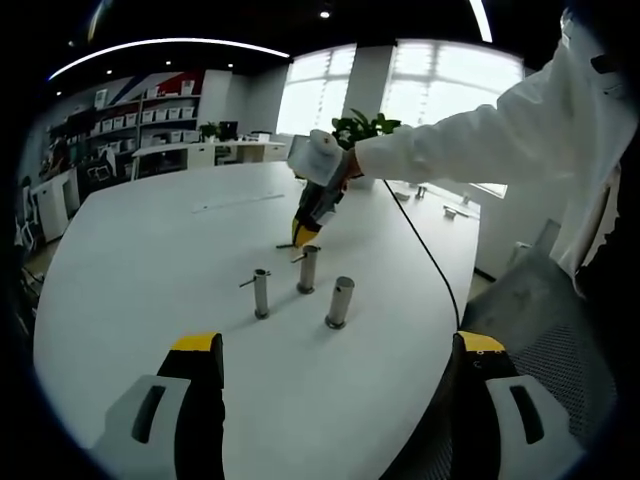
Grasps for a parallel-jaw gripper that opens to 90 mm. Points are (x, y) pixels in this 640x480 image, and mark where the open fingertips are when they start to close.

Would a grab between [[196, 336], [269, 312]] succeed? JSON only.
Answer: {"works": false, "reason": "misses"}

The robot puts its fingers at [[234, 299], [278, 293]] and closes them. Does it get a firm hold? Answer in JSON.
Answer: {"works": true}

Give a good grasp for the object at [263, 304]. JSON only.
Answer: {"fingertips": [[228, 297], [283, 291]]}

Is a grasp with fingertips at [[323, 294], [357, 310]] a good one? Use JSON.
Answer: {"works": true}

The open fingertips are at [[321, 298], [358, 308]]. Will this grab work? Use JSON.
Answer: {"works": true}

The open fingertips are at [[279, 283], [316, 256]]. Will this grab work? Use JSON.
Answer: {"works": true}

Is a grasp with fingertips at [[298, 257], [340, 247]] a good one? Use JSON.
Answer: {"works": false, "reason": "misses"}

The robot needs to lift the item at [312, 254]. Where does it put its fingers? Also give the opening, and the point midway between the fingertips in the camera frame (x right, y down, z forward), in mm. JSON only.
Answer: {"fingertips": [[273, 272], [331, 263]], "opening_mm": 82, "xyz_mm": [-40, 31, 276]}

